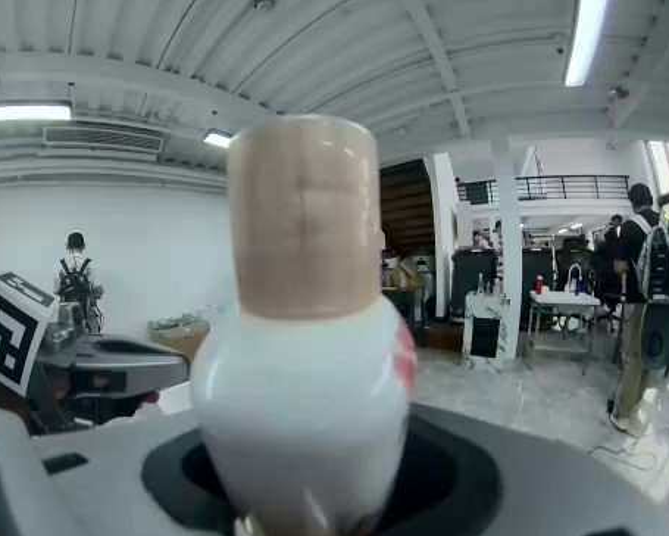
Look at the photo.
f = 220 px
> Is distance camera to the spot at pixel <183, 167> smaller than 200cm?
no
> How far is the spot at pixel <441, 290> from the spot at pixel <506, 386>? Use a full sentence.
The 3D distance between the spot at pixel <441, 290> and the spot at pixel <506, 386> comes to 1571mm.
